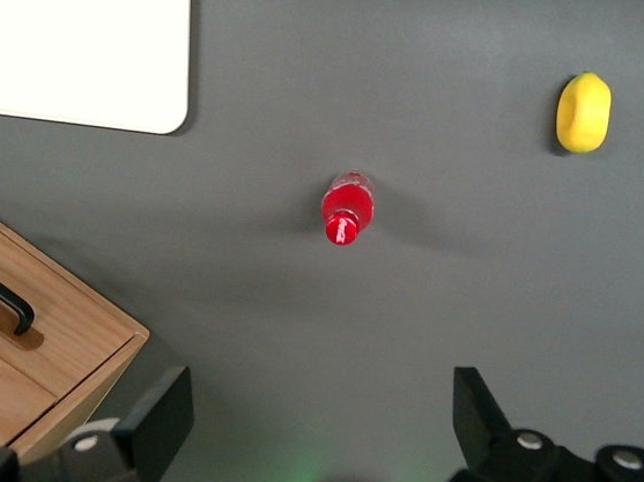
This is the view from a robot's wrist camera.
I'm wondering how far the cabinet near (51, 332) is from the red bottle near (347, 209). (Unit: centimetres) 38.9 centimetres.
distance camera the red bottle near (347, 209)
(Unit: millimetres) 391 millimetres.
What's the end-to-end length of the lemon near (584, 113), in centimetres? 8.6 centimetres.
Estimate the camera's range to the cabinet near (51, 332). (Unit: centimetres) 51.2 centimetres.
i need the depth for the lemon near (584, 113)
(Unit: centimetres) 46.8 centimetres.
